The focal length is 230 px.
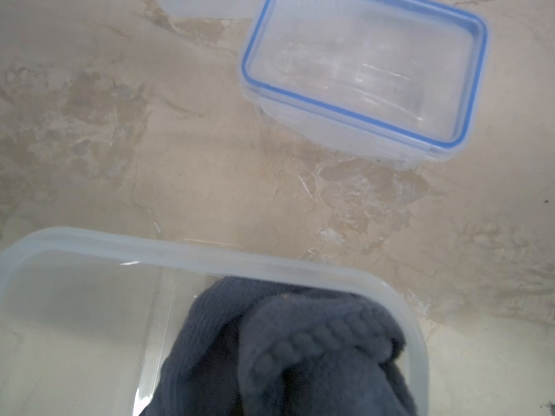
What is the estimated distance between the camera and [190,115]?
20.1 cm

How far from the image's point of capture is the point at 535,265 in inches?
6.61

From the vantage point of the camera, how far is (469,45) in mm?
141

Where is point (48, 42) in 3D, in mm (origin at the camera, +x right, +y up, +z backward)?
(-214, 144, -221)

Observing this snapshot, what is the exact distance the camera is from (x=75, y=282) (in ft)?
0.622

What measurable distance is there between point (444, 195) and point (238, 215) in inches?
6.36

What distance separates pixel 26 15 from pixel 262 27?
252 millimetres

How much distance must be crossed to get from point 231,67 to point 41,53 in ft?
0.587

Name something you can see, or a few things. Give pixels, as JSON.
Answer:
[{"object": "blue-rimmed lid", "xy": [364, 79]}]

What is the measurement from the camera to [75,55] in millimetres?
217

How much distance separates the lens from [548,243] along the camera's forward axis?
169 millimetres

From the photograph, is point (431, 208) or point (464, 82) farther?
point (431, 208)

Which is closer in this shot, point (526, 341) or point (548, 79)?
point (526, 341)

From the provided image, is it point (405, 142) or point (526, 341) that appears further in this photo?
point (526, 341)

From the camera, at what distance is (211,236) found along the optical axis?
0.184 m

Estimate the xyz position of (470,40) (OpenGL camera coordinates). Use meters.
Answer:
(0.119, 0.096, -0.140)

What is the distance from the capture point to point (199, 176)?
192 mm
